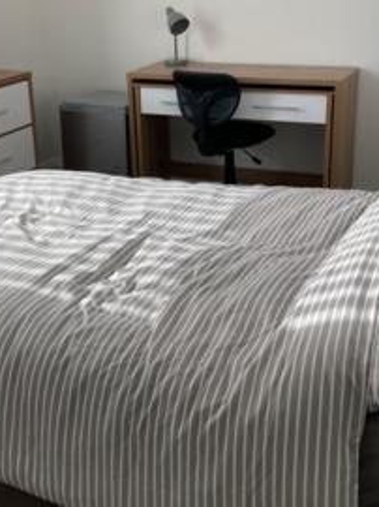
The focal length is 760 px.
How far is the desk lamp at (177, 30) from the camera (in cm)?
415.2
